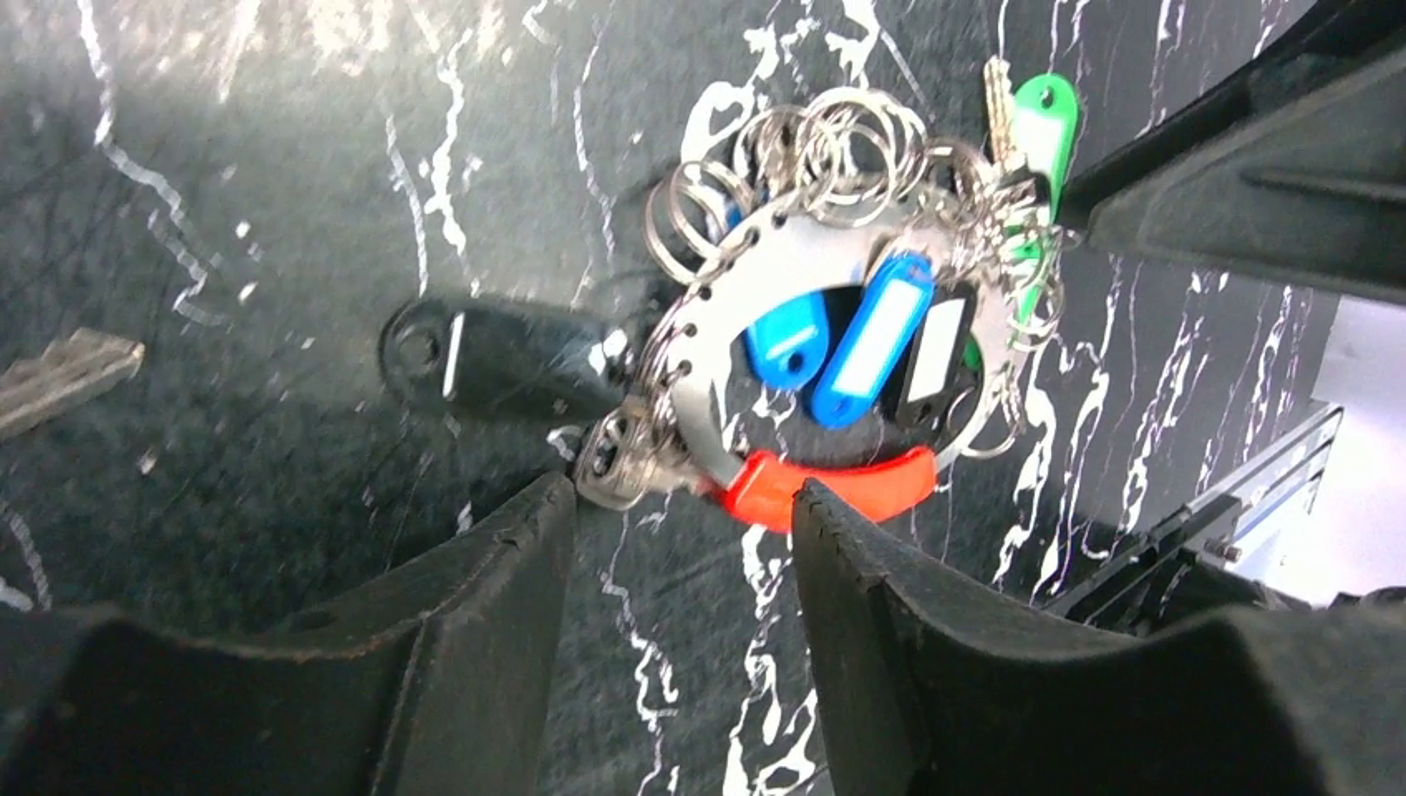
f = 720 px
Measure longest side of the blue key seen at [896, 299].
49 millimetres
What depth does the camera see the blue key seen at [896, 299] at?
178 millimetres
